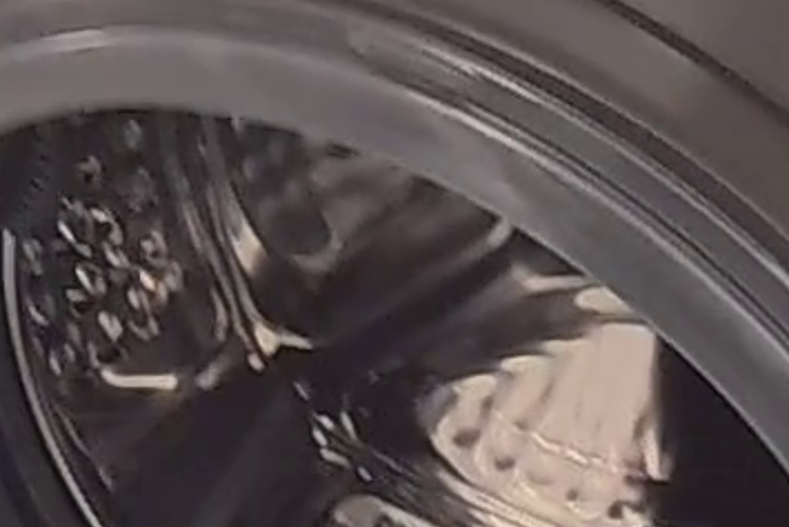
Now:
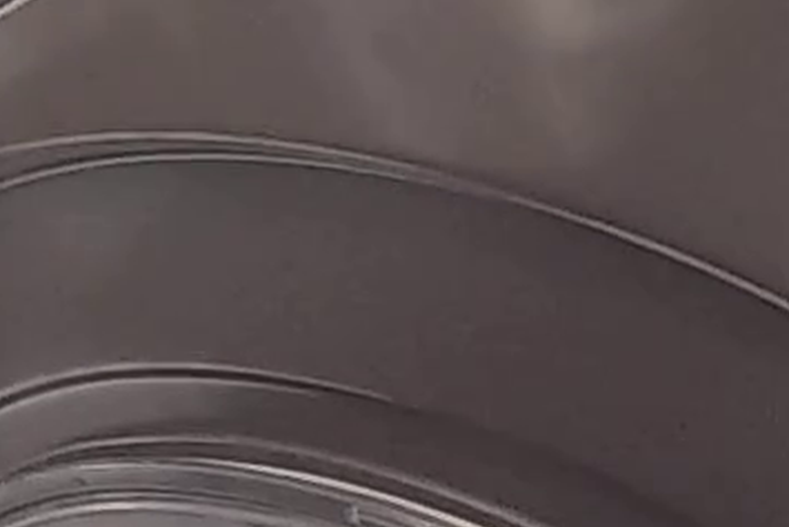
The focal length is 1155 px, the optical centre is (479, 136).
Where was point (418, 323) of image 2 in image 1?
out of view
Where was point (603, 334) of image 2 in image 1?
out of view
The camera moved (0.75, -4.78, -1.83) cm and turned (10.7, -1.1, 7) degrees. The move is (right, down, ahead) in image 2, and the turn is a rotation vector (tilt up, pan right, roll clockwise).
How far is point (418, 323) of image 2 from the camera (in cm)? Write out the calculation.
Match in image 1: out of view, so can't triangulate
Estimated depth ≈ 19.5 cm
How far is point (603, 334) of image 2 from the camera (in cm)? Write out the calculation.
Match in image 1: out of view, so can't triangulate
Estimated depth ≈ 18.1 cm
